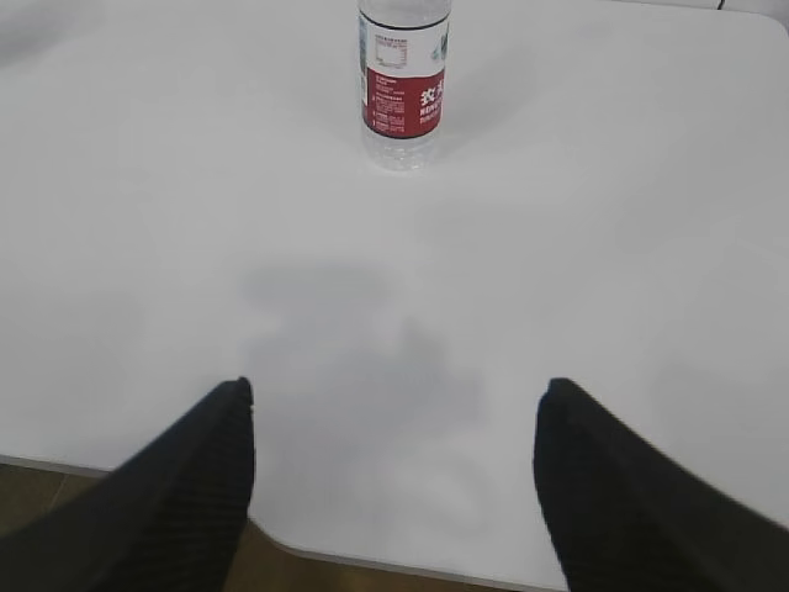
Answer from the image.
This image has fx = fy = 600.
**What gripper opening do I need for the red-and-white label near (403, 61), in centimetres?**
6.0

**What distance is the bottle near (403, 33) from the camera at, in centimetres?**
39.6

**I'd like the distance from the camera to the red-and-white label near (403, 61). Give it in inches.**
16.2

